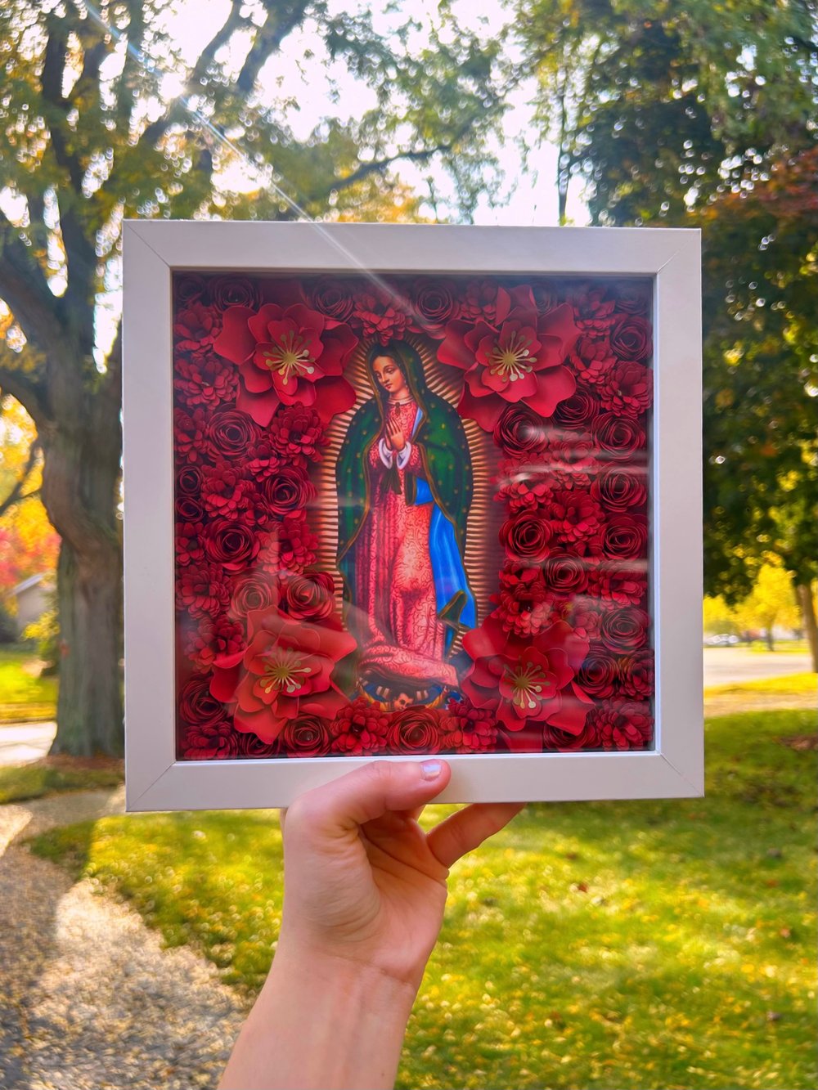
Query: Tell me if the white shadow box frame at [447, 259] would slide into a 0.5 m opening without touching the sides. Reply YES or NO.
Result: YES
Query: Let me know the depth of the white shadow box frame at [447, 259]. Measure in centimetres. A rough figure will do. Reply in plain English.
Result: Looking through the camera, the white shadow box frame at [447, 259] is about 38 cm away.
